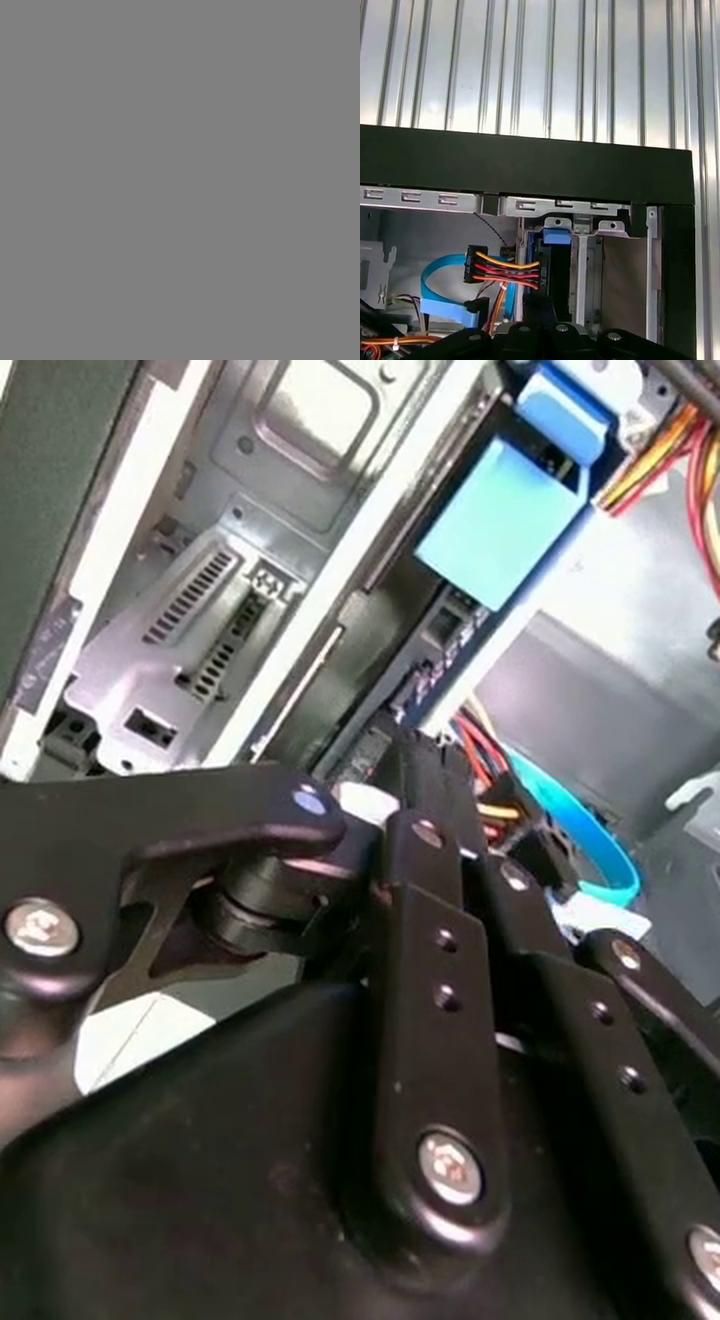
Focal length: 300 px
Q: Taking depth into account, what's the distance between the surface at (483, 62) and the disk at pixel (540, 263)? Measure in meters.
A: 0.279
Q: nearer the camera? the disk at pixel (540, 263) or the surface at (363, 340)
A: disk at pixel (540, 263)
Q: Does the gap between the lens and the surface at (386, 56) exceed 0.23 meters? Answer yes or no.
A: Yes
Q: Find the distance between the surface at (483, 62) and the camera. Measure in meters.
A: 0.369
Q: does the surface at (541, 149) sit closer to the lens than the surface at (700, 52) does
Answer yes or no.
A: Yes
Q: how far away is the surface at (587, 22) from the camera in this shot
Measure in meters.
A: 0.395
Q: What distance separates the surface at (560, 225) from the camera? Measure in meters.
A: 0.190
